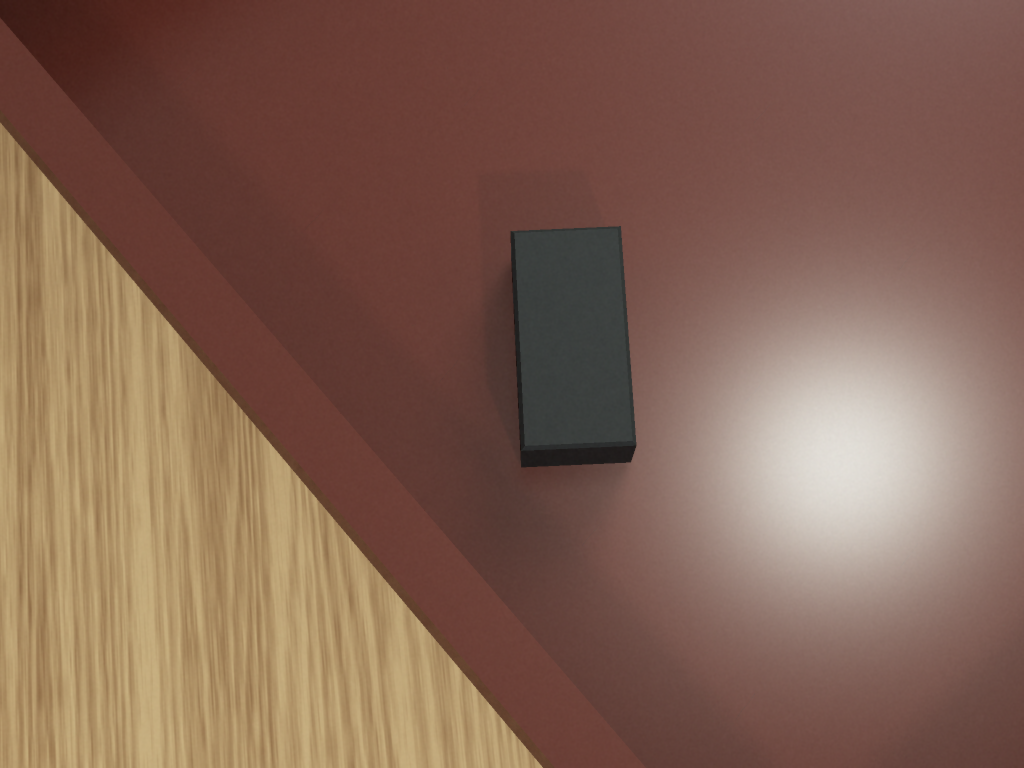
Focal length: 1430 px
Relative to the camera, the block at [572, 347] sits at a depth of 34.5 cm.
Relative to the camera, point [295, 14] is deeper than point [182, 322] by 10.1 cm.
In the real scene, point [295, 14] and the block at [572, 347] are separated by 12.8 cm, point to point.
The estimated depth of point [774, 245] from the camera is 37.3 cm.
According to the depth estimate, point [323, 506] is 35.7 cm from the camera.
